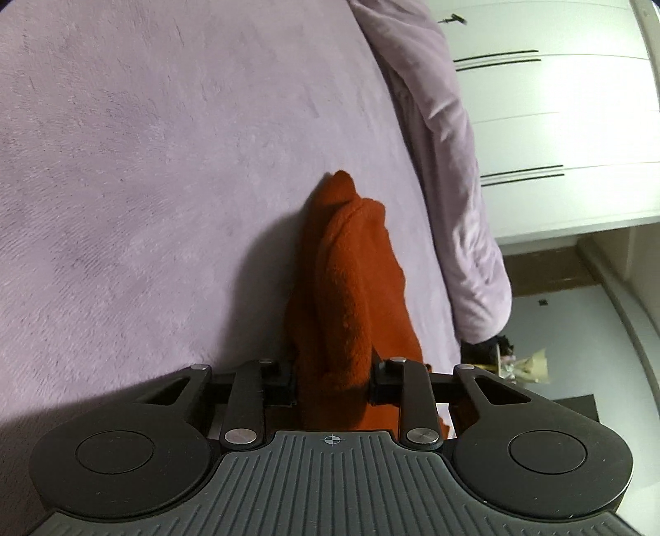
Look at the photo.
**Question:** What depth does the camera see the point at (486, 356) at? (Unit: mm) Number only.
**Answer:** 2170

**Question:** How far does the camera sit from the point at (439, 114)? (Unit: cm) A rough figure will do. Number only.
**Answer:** 60

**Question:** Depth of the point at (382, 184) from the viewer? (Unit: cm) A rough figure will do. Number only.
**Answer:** 38

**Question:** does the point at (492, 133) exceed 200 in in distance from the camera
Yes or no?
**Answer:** no

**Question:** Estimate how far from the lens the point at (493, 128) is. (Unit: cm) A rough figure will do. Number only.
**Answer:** 166

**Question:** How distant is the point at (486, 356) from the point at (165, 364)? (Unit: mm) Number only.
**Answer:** 2524

